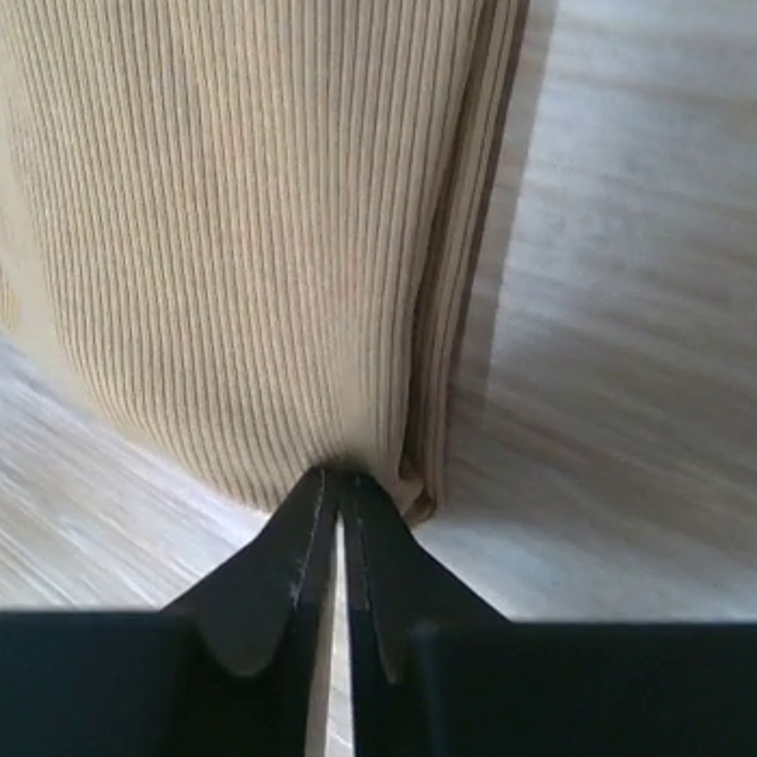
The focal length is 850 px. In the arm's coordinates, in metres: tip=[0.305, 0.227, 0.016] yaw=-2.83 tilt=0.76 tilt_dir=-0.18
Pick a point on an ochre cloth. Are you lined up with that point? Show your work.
Ochre cloth: pixel (178, 117)
Where the gripper would land if it went straight down: (355, 476)
Gap right in the image ≈ -0.024 m
Gap up in the image ≈ 0.062 m
Image right, in the arm's axes = (cos(yaw), sin(yaw)) = (cos(-2.83), sin(-2.83)) = (-0.952, -0.307)
Image up, in the arm's axes = (-sin(yaw), cos(yaw)) = (0.307, -0.952)
Move = gap right · image right + gap up · image up = -0.024 · (-0.952, -0.307) + 0.062 · (0.307, -0.952) = (0.042, -0.052) m
New position = tip + move = (0.305, 0.227) + (0.042, -0.052) = (0.347, 0.175) m
Distance to move = √(0.042² + (-0.052)²) = 0.067 m
Lined up (within 0.02 m)? 0.067 ≥ 0.02, so no
